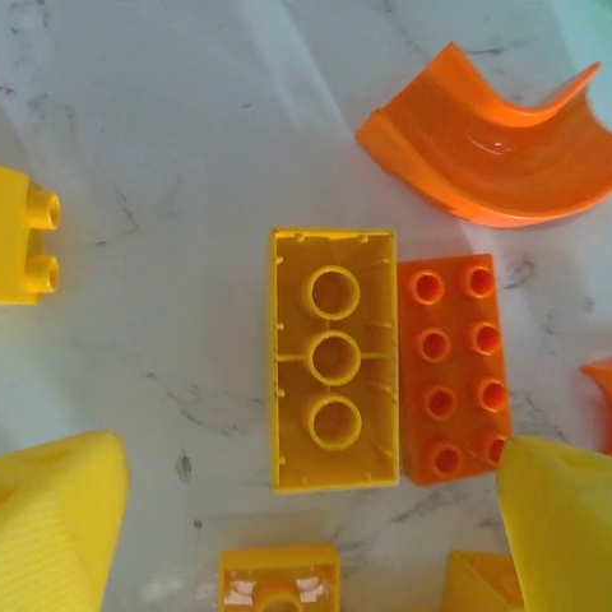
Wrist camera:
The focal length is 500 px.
Sweeping the gripper from the image's right edge toward its left edge, which object does it meet first, the upturned yellow brick near 333,360 or the orange arch near 501,153?

the orange arch

Suppose this photo were printed on window glass so it reads correctly from indoors. Seen from outdoors, is the orange arch near 501,153 to the right or left of the upturned yellow brick near 333,360?

left

Reading the picture upward from its lower edge, which comes last, the orange arch near 501,153 or the upturned yellow brick near 333,360?

the orange arch

If the gripper ignored the item closer to the image's top edge, which of the studded orange brick near 451,367 or the orange arch near 501,153 would it pick?

the studded orange brick

